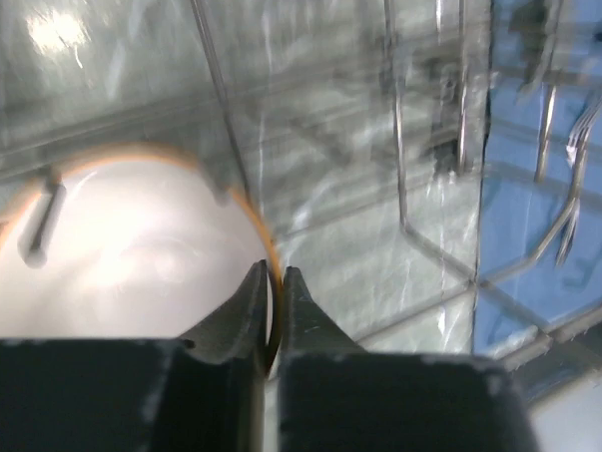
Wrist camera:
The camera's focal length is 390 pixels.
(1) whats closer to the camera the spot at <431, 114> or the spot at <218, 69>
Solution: the spot at <218, 69>
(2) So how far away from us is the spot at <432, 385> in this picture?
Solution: 32mm
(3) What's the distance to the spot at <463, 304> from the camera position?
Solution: 356mm
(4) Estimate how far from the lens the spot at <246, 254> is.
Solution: 168mm
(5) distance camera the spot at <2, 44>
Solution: 165mm
